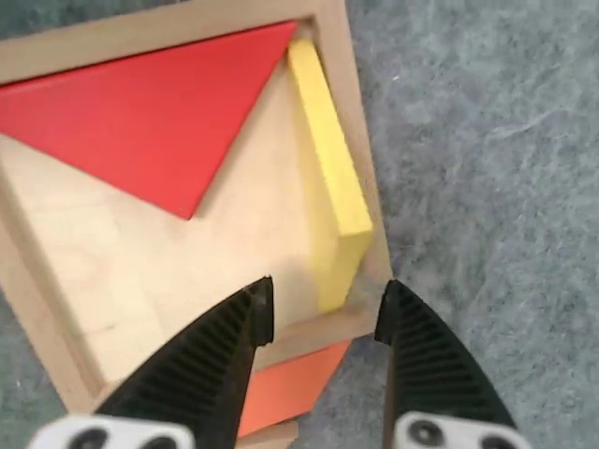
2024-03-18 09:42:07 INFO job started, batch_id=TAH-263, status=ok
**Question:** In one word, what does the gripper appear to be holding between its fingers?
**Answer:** Nothing

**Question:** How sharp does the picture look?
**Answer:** The picture looks a little soft and blurry, though the main shapes are still clear.

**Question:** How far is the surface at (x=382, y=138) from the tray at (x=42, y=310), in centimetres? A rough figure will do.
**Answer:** 13 centimeters

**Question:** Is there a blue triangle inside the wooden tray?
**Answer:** No, there is no blue triangle in the tray.

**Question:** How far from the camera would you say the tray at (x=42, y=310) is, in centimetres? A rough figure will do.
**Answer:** 14 centimeters

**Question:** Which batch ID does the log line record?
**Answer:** TAH-263

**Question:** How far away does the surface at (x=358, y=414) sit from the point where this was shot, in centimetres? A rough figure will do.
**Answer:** 19 centimeters

